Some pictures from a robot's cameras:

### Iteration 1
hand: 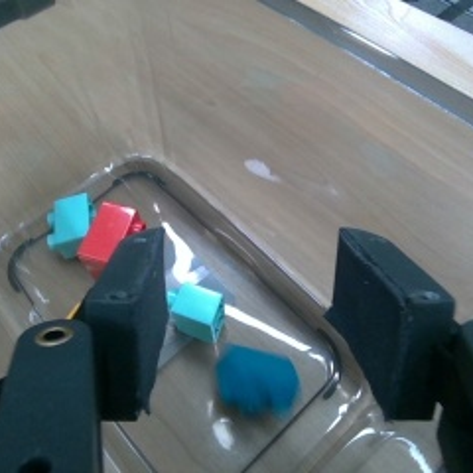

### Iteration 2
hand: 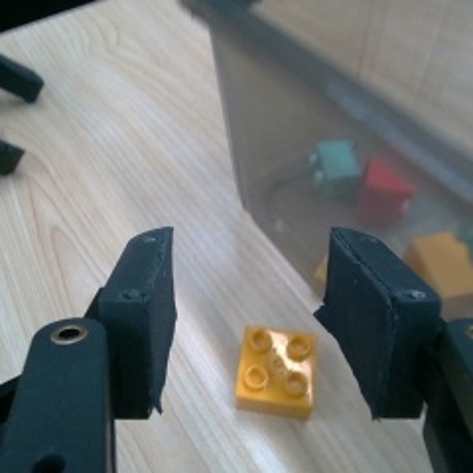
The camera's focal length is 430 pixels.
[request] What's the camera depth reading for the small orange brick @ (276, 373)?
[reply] Roughly 175 mm.
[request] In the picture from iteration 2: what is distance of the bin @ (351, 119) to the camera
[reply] About 104 mm from the camera.
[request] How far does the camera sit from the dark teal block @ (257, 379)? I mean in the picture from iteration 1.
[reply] Maybe 197 mm.
